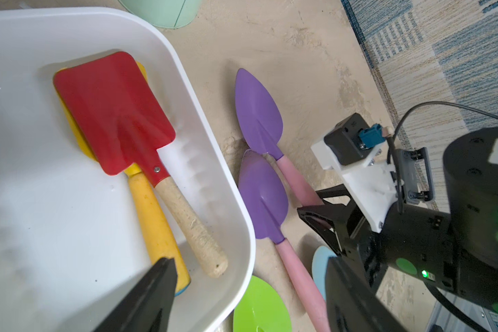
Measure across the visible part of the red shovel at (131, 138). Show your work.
Real span ≈ 20.3 cm
Opposite edges: (88, 62), (210, 276)
Span in pixels = √((210 − 88)² + (276 − 62)²) = 246 px
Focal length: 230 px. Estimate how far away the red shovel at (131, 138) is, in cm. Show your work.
Distance from the camera = focal length × real span / span in pixels = 230 × 20.3 / 246 = 19.0 cm
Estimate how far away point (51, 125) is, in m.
0.194
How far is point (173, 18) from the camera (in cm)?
26.6
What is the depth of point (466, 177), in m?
0.138
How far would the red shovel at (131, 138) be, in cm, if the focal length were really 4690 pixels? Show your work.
Distance from the camera = focal length × real span / span in pixels = 4690 × 20.3 / 246 = 387.0 cm
